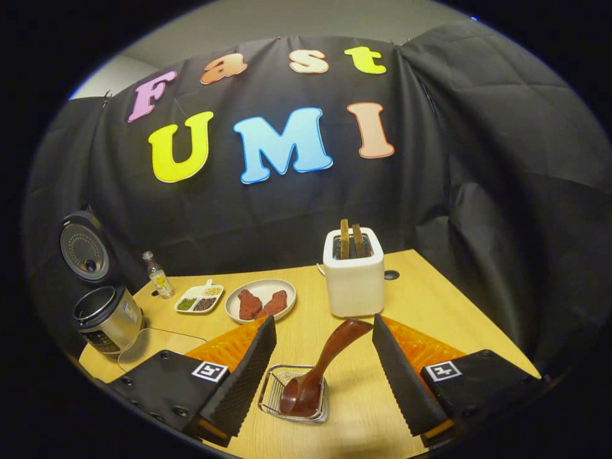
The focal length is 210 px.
Determine whether the divided dish at (x=199, y=298) is positioned farther from the camera than point (x=287, y=92).
Options: Yes | No
No

Determine whether the white toaster at (x=353, y=280) is positioned farther from the camera than the small bottle at (x=157, y=275).
Options: No | Yes
No

Determine whether point (x=270, y=206) is positioned farther from the camera than point (x=397, y=257).
Options: Yes | No
Yes

Point (x=240, y=141) — depth?
Options: 2984 millimetres | 6002 millimetres | 1483 millimetres | 737 millimetres
737 millimetres

What is the distance between the camera and point (x=403, y=92)?
Options: 988 millimetres | 477 millimetres | 686 millimetres
686 millimetres

Please tell me the depth of point (x=387, y=87) as seen from the camera.
Options: 703 millimetres | 368 millimetres
703 millimetres

What's the range from the camera to point (x=458, y=215)?
Options: 680 millimetres | 1285 millimetres
680 millimetres

